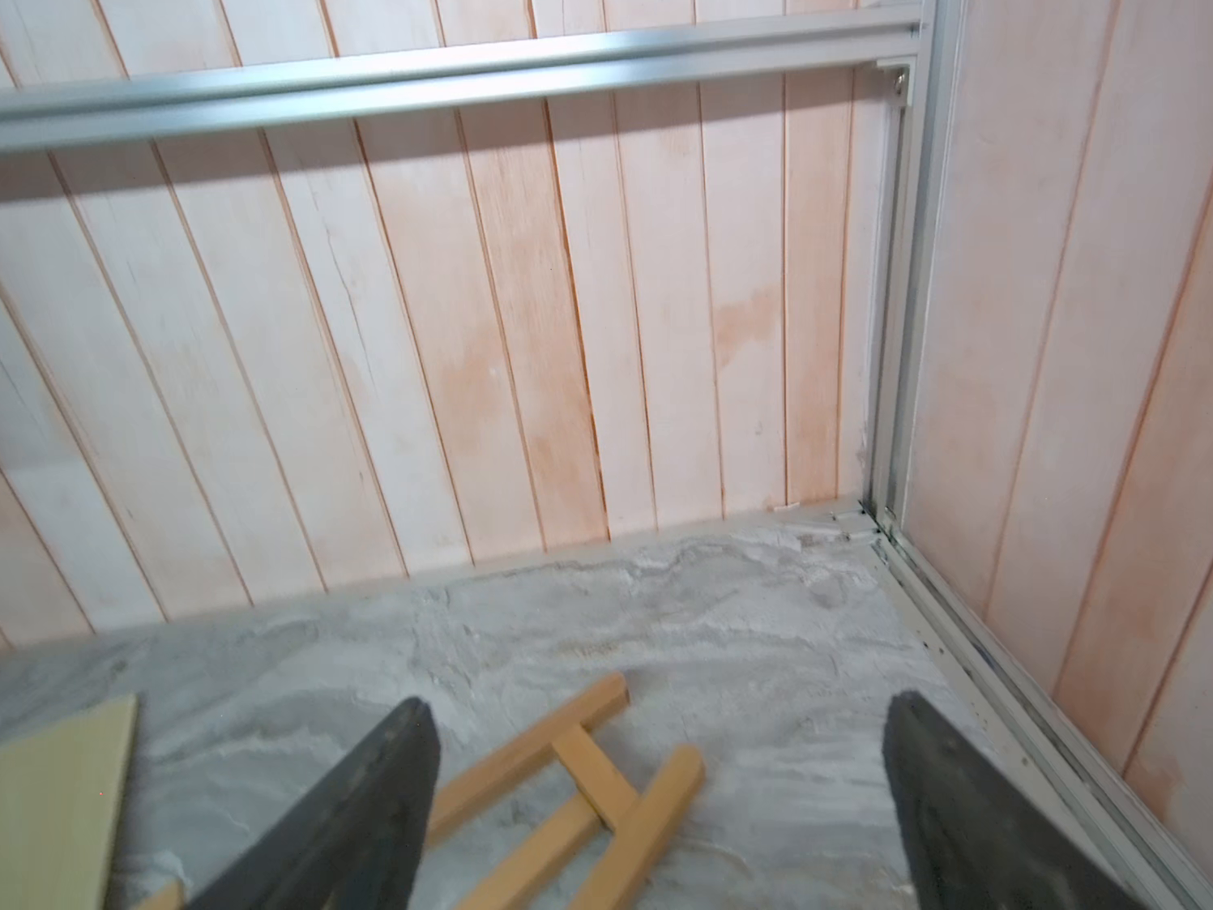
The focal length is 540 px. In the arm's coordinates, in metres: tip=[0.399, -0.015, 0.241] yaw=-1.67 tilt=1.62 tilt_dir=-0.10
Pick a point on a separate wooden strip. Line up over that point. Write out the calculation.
Separate wooden strip: at (466, 796)
Where the gripper would land: below the image
Gap right in the image ≈ -0.136 m
Gap up in the image ≈ 0.134 m
Image right, in the arm's axes = (cos(yaw), sin(yaw)) = (cos(-1.67), sin(-1.67)) = (-0.099, -0.995)
Image up, in the arm's axes = (-sin(yaw), cos(yaw)) = (0.995, -0.099)
Move = gap right × image right + gap up × image up = -0.136 × (-0.099, -0.995) + 0.134 × (0.995, -0.099) = (0.147, 0.122) m
Target = tip + move = (0.399, -0.015) + (0.147, 0.122) = (0.546, 0.107) m
Distance to move = √(0.147² + 0.122²) = 0.191 m
Already lined up (within 0.02 m)? 0.191 ≥ 0.02, so no
